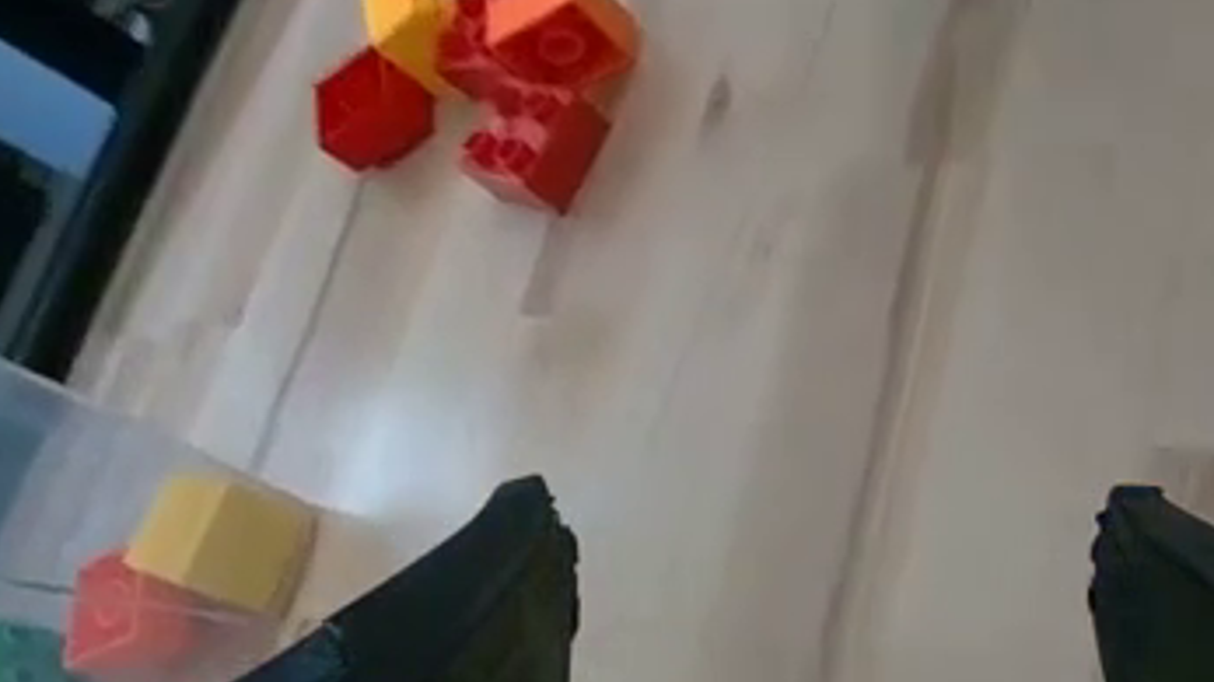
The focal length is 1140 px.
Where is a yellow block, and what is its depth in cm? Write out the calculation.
Location: (222, 540)
Edge pixels: (153, 511), (297, 565)
Size in the image = sqrt((297 - 153)^2 + (565 - 511)^2) = 154 px
Real size ≈ 4.2 cm
Depth = focal length * real size / size in the image = 1140 * 4.2 / 154 = 31.1 cm
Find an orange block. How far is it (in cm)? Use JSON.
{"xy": [565, 29], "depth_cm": 32.8}
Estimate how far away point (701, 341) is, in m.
0.288
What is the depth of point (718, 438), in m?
0.273
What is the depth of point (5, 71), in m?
1.099
